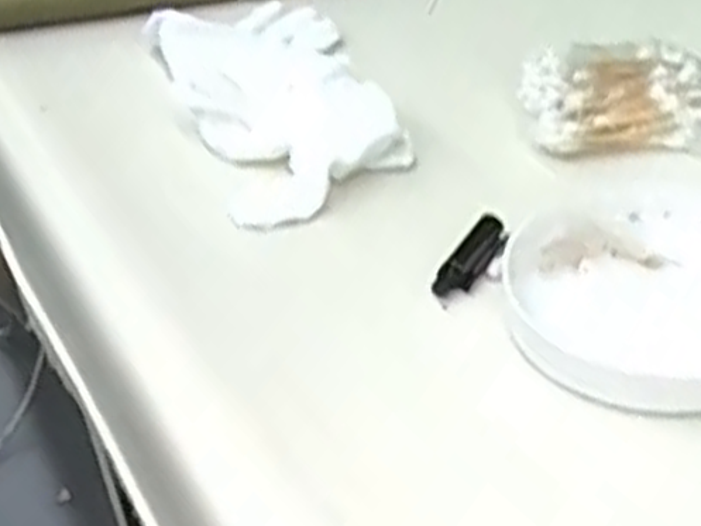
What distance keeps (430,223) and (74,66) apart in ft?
0.832

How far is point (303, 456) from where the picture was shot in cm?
43.5

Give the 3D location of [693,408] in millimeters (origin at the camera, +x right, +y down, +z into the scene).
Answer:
(118, 50, 393)

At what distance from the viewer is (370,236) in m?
0.484

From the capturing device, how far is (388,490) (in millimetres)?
419

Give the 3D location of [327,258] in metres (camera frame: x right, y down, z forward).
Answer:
(-0.010, -0.002, 0.480)

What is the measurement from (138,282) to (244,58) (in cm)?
15.5

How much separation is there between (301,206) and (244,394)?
0.095 metres

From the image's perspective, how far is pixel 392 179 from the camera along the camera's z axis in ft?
1.681

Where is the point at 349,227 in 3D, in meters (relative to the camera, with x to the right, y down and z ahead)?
(-0.001, -0.015, 0.491)

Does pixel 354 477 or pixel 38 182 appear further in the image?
pixel 38 182

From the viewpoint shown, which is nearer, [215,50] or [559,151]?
[559,151]

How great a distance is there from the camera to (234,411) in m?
0.448

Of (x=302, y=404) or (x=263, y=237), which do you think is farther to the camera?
(x=263, y=237)

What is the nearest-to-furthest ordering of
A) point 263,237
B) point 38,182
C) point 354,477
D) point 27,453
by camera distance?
point 354,477 → point 263,237 → point 38,182 → point 27,453

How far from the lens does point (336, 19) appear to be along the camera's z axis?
0.629 metres

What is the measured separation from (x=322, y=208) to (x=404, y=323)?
0.256 ft

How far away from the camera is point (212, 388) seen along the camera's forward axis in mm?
453

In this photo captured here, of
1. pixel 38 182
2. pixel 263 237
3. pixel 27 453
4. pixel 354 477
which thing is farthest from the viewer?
pixel 27 453

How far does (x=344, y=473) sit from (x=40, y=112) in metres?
0.275

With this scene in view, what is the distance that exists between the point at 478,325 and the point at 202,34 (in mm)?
249

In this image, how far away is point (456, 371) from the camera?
434 mm

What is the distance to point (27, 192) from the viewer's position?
551 millimetres
